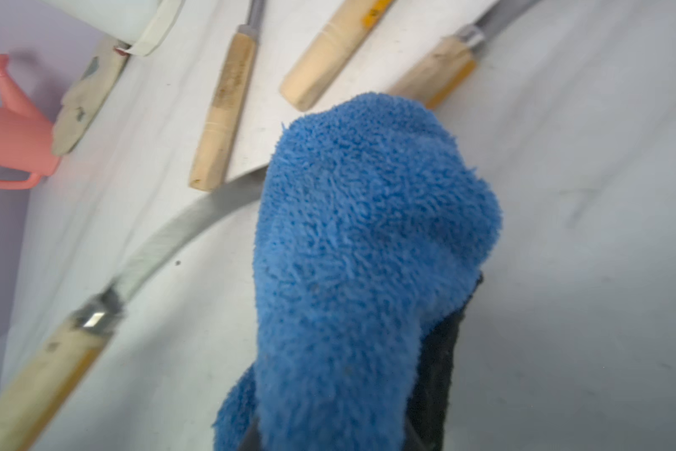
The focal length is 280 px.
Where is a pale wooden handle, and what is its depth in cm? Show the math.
Location: (322, 62)
Edges: (339, 7), (370, 30)
Span in the image = √((370 - 339)² + (30 - 7)²) = 39 px
Physical span ≈ 2.3 cm
Distance = focal length × physical span / span in the image = 280 × 2.3 / 39 = 16.5 cm
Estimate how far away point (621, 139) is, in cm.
10.7
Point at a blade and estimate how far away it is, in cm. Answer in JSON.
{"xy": [510, 4], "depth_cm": 13.6}
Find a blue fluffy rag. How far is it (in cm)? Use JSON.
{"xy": [378, 228], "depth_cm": 6.4}
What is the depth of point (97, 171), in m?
0.412
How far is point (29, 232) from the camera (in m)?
0.559
